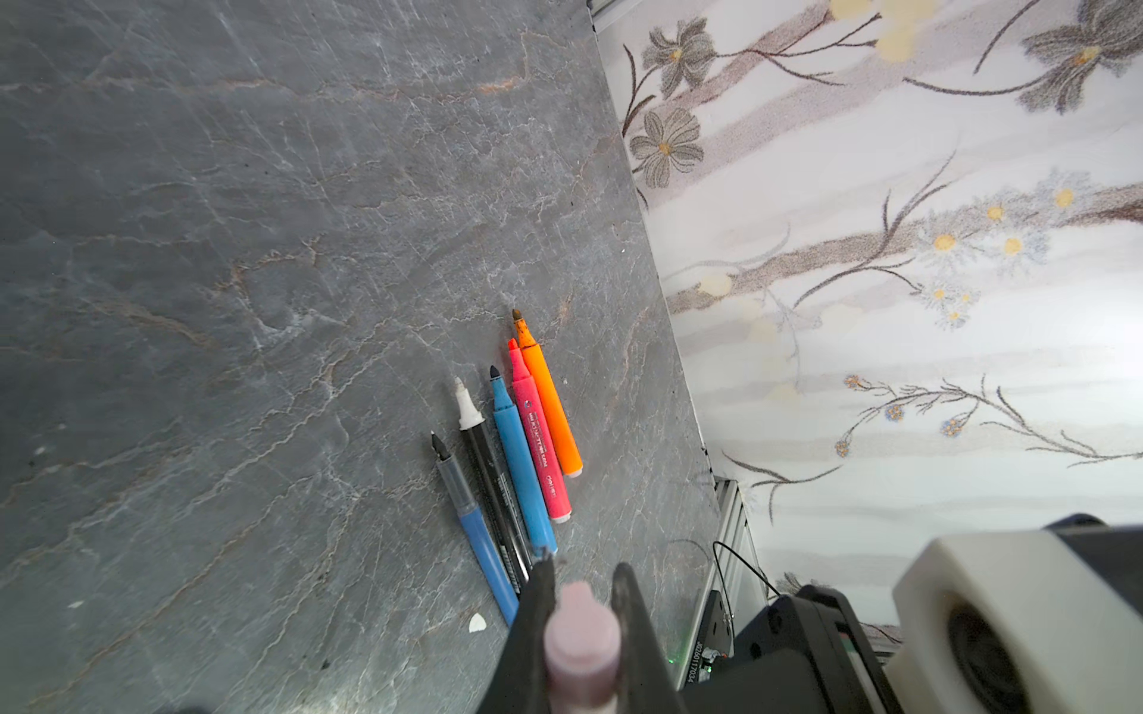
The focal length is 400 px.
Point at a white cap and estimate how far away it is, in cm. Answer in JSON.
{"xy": [470, 415], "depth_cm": 22.3}
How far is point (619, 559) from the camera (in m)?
0.346
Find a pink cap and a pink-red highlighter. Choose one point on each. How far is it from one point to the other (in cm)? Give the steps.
Pink cap: at (581, 633), depth: about 7.0 cm
Pink-red highlighter: at (525, 390), depth: about 26.4 cm
Offset across the image: about 4.4 cm
Depth offset = 26.4 - 7.0 = 19.4 cm
Total distance = sqrt(offset across the image^2 + depth offset^2) = sqrt(4.4^2 + 19.4^2) = 19.9 cm
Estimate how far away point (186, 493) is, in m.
0.132
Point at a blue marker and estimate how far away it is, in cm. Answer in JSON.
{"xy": [509, 427], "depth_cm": 24.6}
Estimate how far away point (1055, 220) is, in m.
0.428
